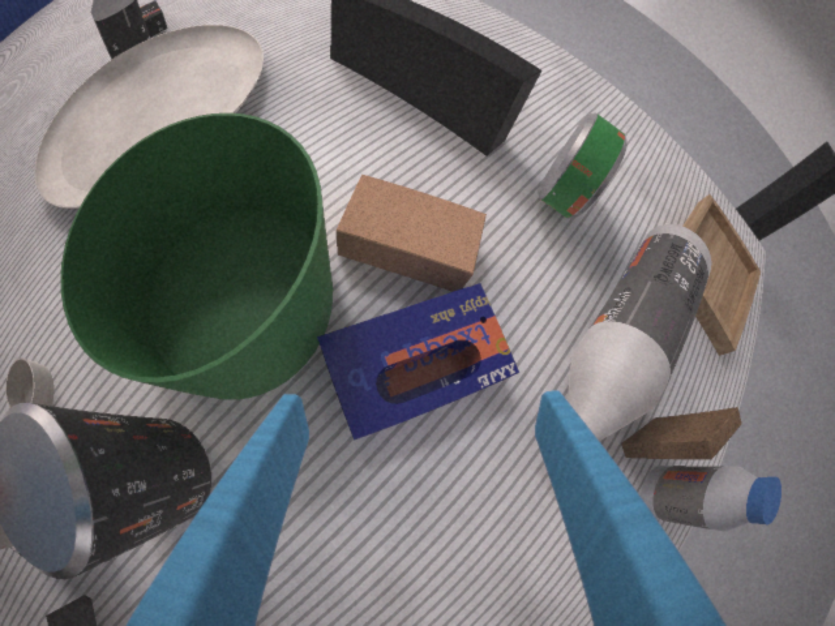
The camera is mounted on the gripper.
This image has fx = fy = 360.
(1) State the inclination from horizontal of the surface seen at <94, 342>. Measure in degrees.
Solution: 90 degrees
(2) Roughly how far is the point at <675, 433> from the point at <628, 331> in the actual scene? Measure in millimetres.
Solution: 83 mm
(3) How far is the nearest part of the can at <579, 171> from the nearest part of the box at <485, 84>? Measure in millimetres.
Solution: 47 mm
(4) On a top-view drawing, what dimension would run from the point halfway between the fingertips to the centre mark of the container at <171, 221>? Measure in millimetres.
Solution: 126 mm
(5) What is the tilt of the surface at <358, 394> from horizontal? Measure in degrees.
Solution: 0 degrees
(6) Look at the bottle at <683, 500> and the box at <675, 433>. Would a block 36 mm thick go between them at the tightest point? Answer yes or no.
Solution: no
